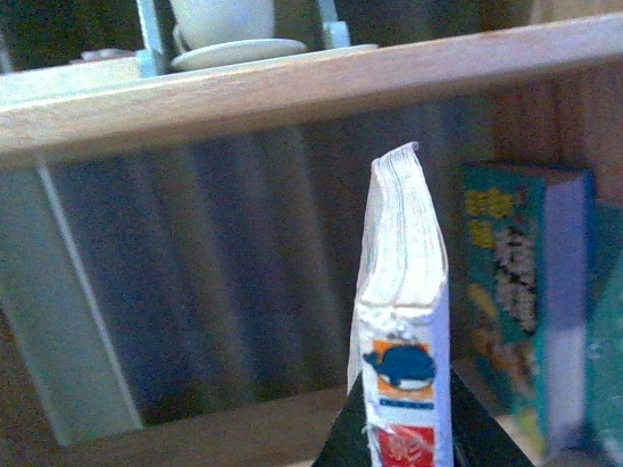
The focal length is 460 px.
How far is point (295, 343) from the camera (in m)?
0.630
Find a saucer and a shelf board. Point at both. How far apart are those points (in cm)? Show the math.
Saucer: pixel (254, 49), depth ≈ 21.6 cm
Shelf board: pixel (177, 108), depth ≈ 18.5 cm
Gap in the image plane ≈ 4.6 cm
Depth gap = 21.6 − 18.5 = 3.1 cm
Total distance = √(gap in the image plane² + depth gap²) = √(4.6² + 3.1²) = 5.5 cm
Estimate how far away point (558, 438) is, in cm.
39.3
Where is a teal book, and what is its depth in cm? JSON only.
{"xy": [622, 280], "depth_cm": 30.7}
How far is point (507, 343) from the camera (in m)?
0.431
